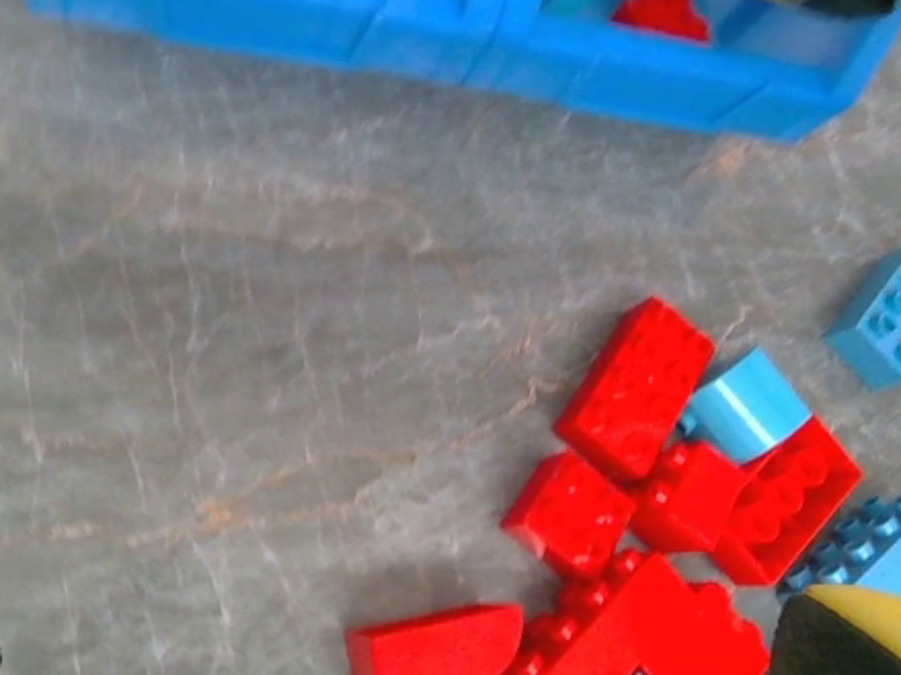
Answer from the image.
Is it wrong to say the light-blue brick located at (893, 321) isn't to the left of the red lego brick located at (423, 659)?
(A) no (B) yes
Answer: A
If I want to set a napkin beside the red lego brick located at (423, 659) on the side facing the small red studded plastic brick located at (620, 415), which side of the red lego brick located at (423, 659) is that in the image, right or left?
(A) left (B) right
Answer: B
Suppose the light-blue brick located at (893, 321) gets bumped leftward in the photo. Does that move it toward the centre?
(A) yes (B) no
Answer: A
